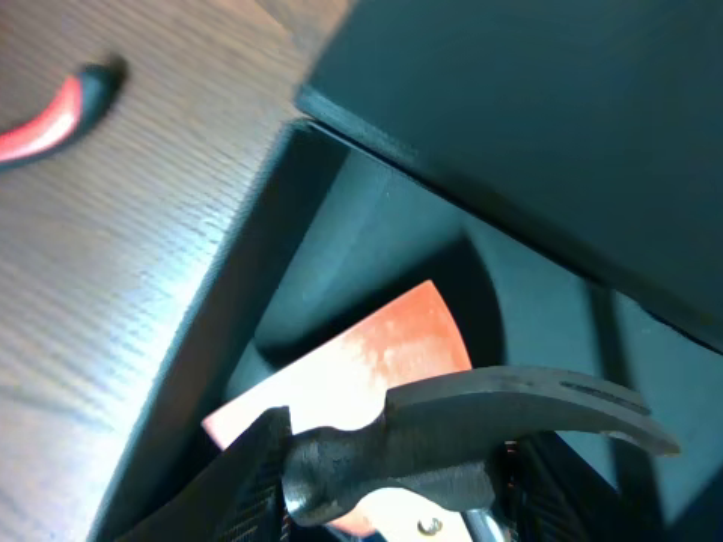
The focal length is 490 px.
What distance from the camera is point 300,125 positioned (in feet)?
0.341

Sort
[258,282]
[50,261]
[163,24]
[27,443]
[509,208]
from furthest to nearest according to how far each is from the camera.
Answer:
[27,443] > [50,261] > [163,24] > [258,282] > [509,208]

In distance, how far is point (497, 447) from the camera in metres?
0.085

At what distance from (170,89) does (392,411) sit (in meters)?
0.157

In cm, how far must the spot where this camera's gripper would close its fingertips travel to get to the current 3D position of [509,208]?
5.5

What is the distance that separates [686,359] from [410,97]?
0.158 m

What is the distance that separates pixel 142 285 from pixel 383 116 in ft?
0.484

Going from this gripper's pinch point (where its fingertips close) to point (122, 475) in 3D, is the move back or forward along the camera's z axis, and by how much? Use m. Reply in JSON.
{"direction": "forward", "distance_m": 0.040}

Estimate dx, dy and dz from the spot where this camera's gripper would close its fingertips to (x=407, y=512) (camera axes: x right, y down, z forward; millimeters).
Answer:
(10, 53, 81)

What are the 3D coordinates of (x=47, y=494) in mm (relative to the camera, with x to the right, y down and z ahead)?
(-149, 107, 242)

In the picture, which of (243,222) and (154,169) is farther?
(154,169)

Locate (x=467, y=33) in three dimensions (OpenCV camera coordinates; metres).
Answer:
(0.024, -0.053, 0.108)

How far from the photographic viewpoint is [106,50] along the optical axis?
0.187 metres

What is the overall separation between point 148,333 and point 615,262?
0.185m

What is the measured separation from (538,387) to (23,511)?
0.887ft

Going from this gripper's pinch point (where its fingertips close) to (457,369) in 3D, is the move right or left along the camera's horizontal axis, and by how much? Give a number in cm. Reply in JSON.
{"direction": "right", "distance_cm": 2.6}

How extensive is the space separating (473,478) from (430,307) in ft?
0.260

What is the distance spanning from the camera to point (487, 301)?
0.189 meters

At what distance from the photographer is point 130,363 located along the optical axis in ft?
0.716

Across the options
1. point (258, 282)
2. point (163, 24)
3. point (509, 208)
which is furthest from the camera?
point (163, 24)

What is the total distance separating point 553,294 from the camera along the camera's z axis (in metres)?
0.184

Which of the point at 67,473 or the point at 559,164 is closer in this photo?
the point at 559,164

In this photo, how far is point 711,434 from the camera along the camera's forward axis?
18.9 centimetres

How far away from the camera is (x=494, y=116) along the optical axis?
105 millimetres

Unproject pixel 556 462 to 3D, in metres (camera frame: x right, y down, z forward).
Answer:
(0.028, 0.028, 0.068)

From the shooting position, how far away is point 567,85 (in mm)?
108

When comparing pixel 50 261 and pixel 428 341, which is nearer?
pixel 428 341
